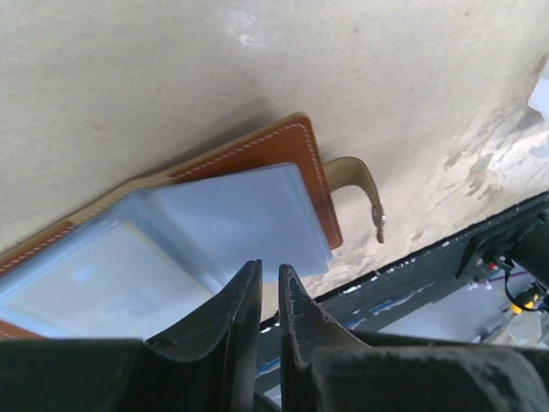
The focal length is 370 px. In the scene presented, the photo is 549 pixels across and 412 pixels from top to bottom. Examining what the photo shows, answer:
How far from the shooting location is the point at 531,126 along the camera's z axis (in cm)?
29.0

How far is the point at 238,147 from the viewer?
0.141 m

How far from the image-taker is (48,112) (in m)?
0.118

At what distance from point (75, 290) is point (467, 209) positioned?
317 mm

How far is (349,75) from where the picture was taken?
0.545 ft

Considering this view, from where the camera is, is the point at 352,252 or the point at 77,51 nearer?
the point at 77,51

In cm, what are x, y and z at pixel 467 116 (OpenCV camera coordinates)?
(12.5, -5.8, 23.3)

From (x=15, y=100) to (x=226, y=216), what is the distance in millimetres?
81

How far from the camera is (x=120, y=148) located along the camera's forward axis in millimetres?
137

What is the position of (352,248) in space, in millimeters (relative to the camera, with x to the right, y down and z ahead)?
(58, 32, 273)

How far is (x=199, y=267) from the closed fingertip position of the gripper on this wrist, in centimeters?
4.9

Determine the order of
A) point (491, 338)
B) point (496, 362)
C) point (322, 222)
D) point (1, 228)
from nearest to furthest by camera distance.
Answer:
point (496, 362)
point (1, 228)
point (322, 222)
point (491, 338)

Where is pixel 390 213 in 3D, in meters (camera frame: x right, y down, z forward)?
(0.085, 0.005, 0.266)

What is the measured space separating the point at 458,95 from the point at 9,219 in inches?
9.11

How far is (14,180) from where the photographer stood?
126 millimetres

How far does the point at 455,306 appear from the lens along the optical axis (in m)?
0.517

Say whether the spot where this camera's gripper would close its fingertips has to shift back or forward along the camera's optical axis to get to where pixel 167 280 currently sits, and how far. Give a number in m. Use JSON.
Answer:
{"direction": "forward", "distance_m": 0.028}

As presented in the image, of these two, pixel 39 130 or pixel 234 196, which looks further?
pixel 234 196

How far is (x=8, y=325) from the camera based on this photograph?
0.155 m

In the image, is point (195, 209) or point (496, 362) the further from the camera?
point (195, 209)

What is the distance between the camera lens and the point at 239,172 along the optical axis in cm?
13.9

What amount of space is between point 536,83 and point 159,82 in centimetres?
25.8

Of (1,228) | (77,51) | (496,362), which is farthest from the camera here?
(1,228)

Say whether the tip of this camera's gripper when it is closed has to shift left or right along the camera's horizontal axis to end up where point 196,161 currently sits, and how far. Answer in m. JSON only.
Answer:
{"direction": "left", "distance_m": 0.028}

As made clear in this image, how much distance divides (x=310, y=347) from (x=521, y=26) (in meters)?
0.229

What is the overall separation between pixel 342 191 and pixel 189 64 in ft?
0.401

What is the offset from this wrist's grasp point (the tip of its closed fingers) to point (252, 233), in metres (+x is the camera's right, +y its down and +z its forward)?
(-0.008, -0.013, 0.018)
